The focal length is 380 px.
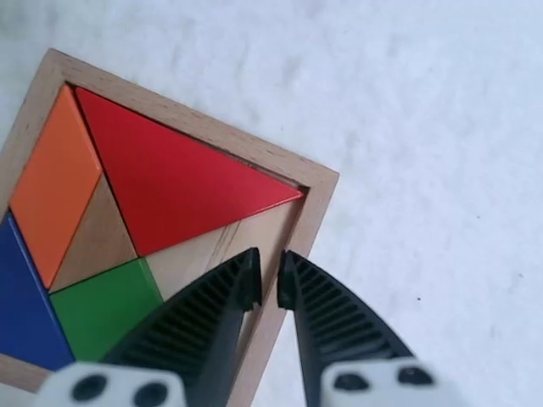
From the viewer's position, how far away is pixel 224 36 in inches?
6.42

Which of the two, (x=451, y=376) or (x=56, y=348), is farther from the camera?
(x=451, y=376)

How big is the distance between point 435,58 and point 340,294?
0.128 meters

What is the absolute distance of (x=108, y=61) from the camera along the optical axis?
156mm

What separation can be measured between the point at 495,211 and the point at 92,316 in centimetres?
18.3

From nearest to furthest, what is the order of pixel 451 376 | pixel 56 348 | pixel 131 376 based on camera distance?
pixel 131 376, pixel 56 348, pixel 451 376

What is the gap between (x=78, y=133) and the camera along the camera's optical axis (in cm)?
15.1

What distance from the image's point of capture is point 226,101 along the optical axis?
163mm

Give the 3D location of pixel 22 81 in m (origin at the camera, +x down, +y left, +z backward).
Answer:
(-0.048, 0.101, -0.151)

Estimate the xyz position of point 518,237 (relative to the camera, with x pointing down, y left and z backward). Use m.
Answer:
(0.016, -0.115, -0.184)

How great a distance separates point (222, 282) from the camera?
0.111m

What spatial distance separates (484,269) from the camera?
0.593 feet

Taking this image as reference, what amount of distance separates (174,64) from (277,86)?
44 millimetres

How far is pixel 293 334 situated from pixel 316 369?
8.7cm

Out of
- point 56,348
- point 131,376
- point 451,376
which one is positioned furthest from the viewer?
point 451,376

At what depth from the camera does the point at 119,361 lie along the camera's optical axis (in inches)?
3.20

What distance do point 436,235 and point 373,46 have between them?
9.1cm

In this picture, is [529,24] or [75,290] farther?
[529,24]

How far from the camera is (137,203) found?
0.154m

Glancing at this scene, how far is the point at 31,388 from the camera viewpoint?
0.149 metres

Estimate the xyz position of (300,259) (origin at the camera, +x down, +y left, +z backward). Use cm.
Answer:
(1.9, -0.7, -12.7)

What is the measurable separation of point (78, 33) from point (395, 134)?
0.140 m

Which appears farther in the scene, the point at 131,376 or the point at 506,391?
the point at 506,391
